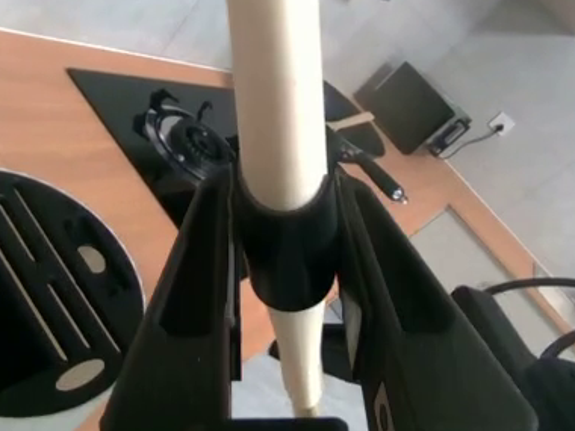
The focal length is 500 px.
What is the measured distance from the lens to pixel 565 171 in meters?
1.807

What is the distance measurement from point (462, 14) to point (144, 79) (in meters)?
1.290

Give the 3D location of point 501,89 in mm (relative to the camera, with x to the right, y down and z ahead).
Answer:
(772, -457, 1858)

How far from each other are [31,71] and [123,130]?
140 millimetres

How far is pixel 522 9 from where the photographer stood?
179.6 cm

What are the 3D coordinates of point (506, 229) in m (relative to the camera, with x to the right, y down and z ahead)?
(0.781, 0.048, 1.851)

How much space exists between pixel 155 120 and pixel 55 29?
0.676 ft

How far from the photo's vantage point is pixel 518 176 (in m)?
1.862

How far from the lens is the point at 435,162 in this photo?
5.876 ft

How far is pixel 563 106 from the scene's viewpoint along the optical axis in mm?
1789

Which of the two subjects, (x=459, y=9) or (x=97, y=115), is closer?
(x=97, y=115)

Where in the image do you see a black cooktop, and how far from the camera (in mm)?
(174,114), 743 mm

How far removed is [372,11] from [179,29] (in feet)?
2.035

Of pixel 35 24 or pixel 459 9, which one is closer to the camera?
pixel 35 24

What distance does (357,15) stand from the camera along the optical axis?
126.8 centimetres

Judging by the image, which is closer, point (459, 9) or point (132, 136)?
point (132, 136)

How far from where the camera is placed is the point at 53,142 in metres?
0.580

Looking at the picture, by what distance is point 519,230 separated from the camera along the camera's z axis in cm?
187.2
